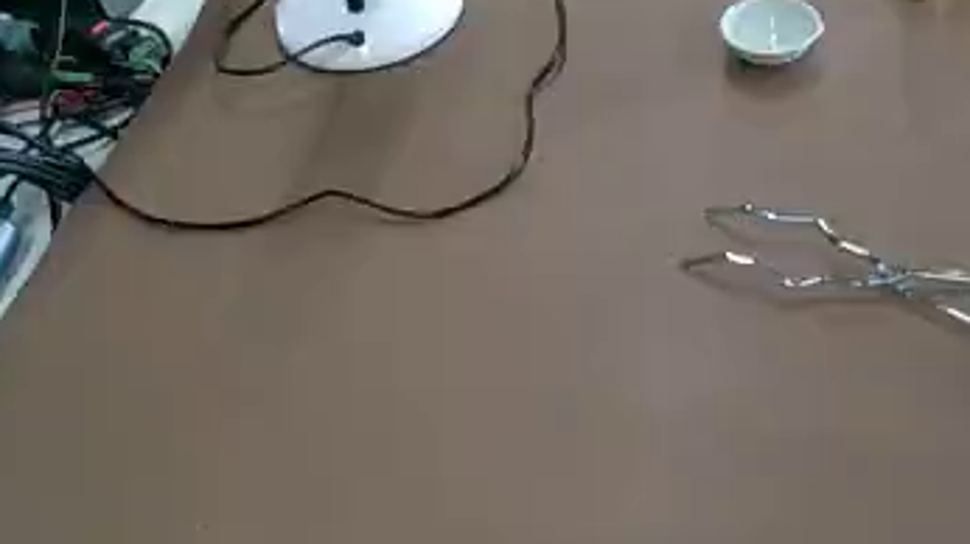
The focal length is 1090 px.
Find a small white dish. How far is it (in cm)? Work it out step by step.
Location: (769, 29)
Edges: (721, 30), (822, 30)
Size in the image = 822 - 721 = 101 px
Physical size: about 6.7 cm
Distance from the camera = focal length * physical size / size in the image = 1090 * 6.7 / 101 = 72.3 cm
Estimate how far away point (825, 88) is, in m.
0.72
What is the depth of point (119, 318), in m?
0.63
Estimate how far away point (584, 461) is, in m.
0.55
